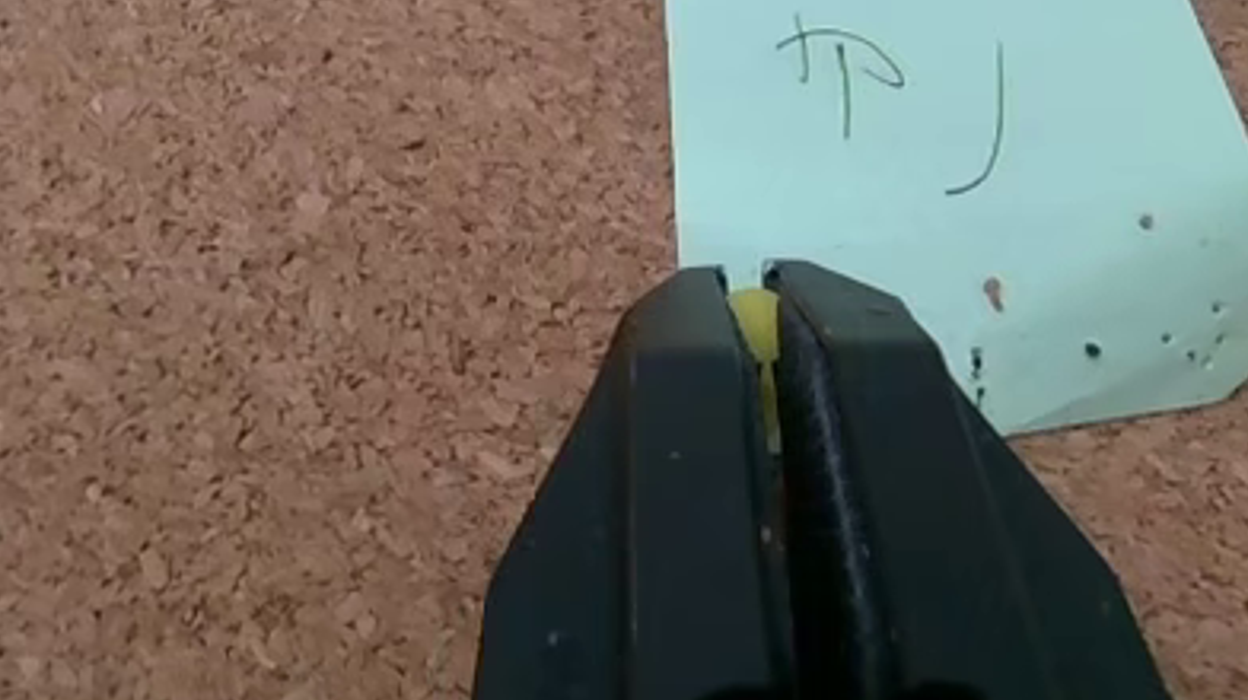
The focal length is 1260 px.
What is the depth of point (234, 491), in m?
0.098
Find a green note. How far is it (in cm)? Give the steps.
Position in the image: (950, 97)
Edges: (676, 173), (1222, 82)
Apparent size = √((1222 − 676)² + (173 − 82)²) = 554 px
Physical size ≈ 5.1 cm
Distance from the camera = focal length × physical size ÷ apparent size = 1260 × 5.1 ÷ 554 = 11.6 cm
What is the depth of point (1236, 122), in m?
0.111
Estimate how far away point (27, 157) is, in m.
0.119
